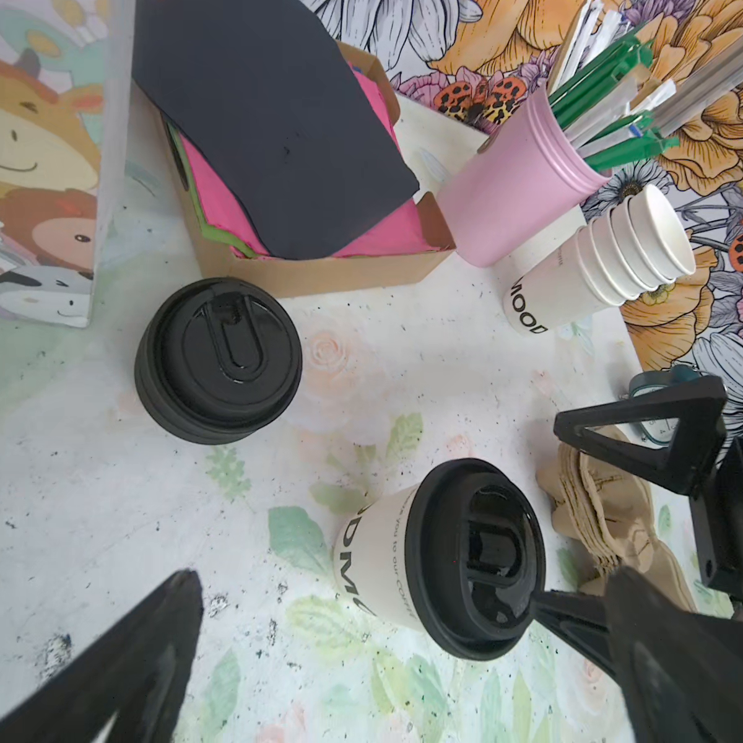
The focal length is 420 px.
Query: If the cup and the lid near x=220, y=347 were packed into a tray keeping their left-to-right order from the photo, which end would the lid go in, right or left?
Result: Left.
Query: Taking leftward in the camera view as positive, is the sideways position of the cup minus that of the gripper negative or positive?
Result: Negative.
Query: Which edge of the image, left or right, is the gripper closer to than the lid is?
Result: Right.
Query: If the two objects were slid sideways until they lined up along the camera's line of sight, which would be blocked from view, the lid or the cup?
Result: The cup.
